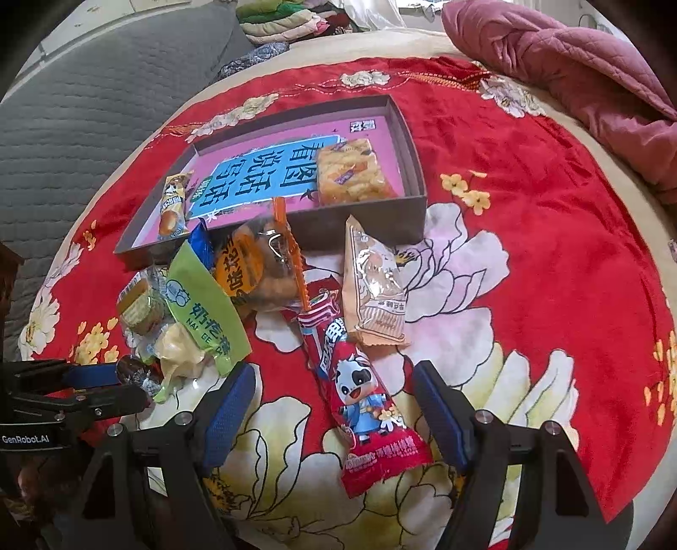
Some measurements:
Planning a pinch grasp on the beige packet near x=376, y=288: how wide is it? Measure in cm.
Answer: 3.2 centimeters
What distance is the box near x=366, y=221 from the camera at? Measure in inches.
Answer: 6.2 inches
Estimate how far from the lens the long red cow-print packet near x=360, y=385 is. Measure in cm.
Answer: 10.6 centimeters
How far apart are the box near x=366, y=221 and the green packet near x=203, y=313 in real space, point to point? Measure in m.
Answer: 0.114 meters
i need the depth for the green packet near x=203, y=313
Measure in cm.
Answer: 14.0 centimeters
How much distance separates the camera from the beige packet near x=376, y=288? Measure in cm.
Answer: 13.4 centimeters
